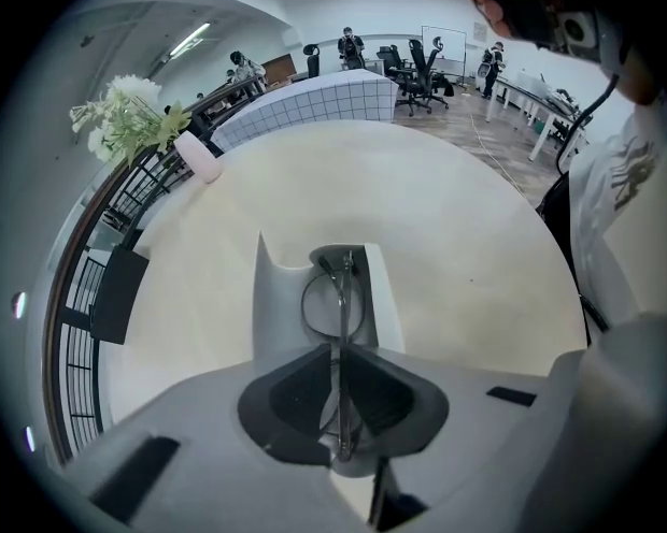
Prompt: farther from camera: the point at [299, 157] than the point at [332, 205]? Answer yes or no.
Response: Yes

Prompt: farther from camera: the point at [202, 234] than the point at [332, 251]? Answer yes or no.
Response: Yes

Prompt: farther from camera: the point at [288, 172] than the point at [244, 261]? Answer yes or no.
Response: Yes

